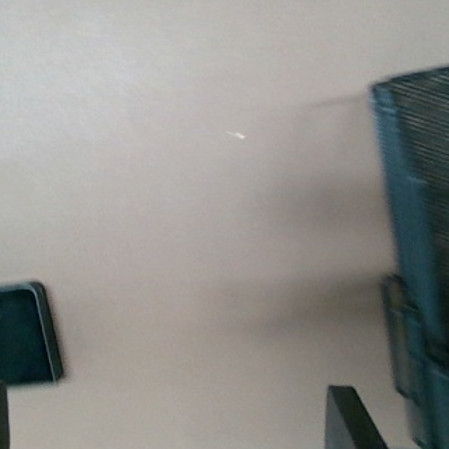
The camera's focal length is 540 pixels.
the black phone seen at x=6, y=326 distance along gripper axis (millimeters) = 256
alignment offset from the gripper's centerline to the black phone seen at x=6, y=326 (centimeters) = left 14.5 / down 6.8
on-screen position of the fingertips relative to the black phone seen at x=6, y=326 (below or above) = below
